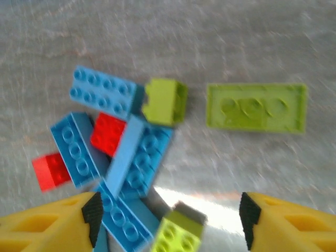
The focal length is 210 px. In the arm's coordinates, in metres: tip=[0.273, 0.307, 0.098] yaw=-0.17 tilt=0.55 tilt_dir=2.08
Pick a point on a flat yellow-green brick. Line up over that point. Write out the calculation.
Flat yellow-green brick: pixel (255, 107)
Going straight down, the gripper lands at: (206, 164)
Gap right in the image ≈ 0.037 m
Gap up in the image ≈ 0.045 m
Image right, in the arm's axes = (cos(yaw), sin(yaw)) = (cos(-0.17), sin(-0.17)) = (0.986, -0.169)
Image up, in the arm's axes = (-sin(yaw), cos(yaw)) = (0.169, 0.986)
Move = gap right × image right + gap up × image up = 0.037 × (0.986, -0.169) + 0.045 × (0.169, 0.986) = (0.044, 0.038) m
Goal = tip + move = (0.273, 0.307) + (0.044, 0.038) = (0.317, 0.345) m
Distance to move = √(0.044² + 0.038²) = 0.058 m
Lined up already (within 0.02 m)? 0.058 ≥ 0.02, so no
